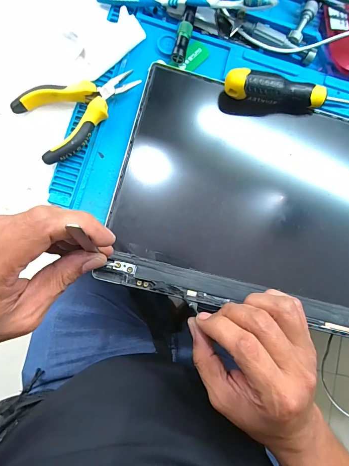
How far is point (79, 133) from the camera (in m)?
0.273
